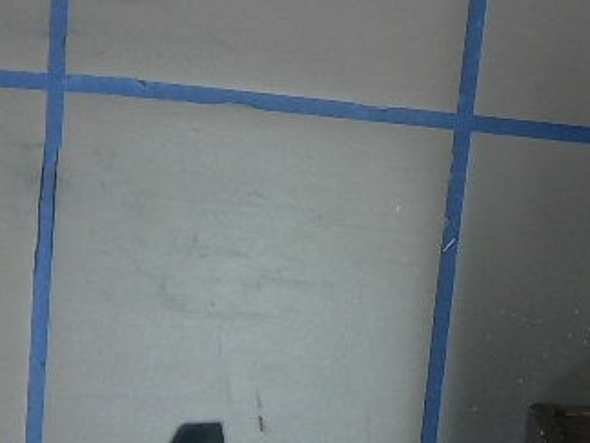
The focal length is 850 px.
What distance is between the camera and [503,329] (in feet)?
1.633

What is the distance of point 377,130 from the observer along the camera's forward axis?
498 mm

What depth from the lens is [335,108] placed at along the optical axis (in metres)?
0.500

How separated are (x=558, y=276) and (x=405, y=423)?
12.8cm

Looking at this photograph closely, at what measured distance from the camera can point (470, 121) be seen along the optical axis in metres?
0.490

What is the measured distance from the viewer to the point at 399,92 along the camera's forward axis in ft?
1.621

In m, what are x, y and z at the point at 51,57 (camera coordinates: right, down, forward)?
(-0.140, -0.096, 0.522)

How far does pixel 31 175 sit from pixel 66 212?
2.9 cm

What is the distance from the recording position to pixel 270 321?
0.519 m

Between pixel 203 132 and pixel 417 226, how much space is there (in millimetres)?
138

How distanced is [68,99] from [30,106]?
23mm

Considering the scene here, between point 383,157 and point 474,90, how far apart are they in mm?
66

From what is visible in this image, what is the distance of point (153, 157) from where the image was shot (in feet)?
1.705

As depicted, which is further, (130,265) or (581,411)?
(130,265)

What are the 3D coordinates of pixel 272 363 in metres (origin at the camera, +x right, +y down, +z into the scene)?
(-0.013, 0.086, 0.521)

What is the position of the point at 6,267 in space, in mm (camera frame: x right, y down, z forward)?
(-170, 27, 539)

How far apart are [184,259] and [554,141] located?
0.754ft

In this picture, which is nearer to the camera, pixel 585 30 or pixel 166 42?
pixel 585 30

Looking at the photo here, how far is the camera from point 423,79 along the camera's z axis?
491mm

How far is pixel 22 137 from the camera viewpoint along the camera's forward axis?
530 millimetres

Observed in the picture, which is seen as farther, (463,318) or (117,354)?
(117,354)
